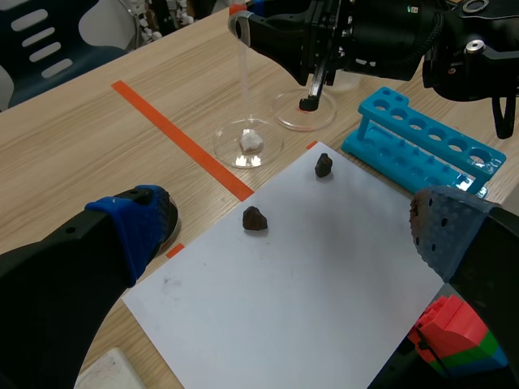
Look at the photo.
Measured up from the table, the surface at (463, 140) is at 7.7 cm.
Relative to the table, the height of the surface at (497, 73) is 17.1 cm.
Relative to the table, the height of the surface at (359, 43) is 17.2 cm.
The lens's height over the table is 30.5 cm.
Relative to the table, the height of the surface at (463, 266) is 21.9 cm.
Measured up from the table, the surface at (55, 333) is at 23.1 cm.
